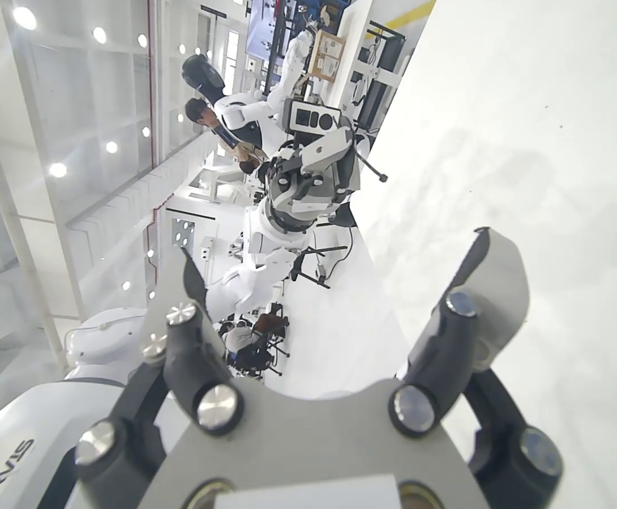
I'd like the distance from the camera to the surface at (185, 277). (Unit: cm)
About 10.1cm

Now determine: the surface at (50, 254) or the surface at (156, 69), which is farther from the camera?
The surface at (156, 69)

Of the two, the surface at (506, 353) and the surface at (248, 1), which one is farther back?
The surface at (248, 1)

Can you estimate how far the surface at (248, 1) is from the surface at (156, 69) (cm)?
About 212.4cm

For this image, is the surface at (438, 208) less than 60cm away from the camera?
Yes

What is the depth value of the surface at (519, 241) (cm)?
About 20.8cm

